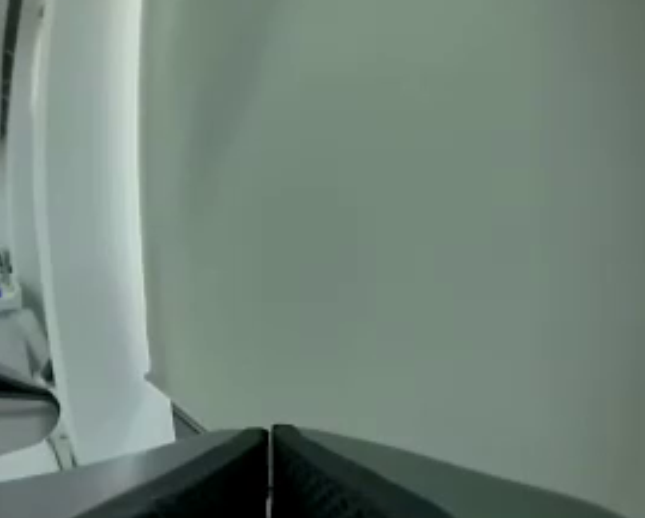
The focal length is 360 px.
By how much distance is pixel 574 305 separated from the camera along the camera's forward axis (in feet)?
0.661

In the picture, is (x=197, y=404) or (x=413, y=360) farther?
(x=197, y=404)

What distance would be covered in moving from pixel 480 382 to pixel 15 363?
1873 mm

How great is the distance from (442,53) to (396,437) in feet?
0.997

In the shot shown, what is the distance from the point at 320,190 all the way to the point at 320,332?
135 mm

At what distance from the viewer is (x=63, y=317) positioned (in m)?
0.583

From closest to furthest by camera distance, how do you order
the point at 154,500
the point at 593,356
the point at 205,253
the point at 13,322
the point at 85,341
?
the point at 154,500 < the point at 593,356 < the point at 205,253 < the point at 85,341 < the point at 13,322

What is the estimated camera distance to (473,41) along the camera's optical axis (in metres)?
0.220

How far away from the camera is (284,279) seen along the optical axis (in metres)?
0.378

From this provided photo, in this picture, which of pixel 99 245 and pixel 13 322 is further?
pixel 13 322

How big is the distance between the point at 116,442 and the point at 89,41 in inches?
33.48

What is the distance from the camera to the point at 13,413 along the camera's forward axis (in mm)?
143

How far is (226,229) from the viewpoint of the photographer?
0.445 metres

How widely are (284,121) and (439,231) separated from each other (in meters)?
0.195

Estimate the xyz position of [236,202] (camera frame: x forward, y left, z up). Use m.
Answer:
(0.425, 0.103, 0.068)

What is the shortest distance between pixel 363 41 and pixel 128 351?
70.5 cm

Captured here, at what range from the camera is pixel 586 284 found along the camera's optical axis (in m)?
0.196

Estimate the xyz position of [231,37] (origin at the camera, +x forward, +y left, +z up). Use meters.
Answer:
(0.397, 0.107, 0.277)

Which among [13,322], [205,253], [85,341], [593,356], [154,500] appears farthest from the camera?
[13,322]

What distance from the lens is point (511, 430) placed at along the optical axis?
231mm

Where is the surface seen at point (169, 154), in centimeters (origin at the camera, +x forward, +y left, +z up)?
(53.9, 24.6, 17.0)

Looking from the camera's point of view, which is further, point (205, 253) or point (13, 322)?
point (13, 322)

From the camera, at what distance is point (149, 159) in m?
0.600
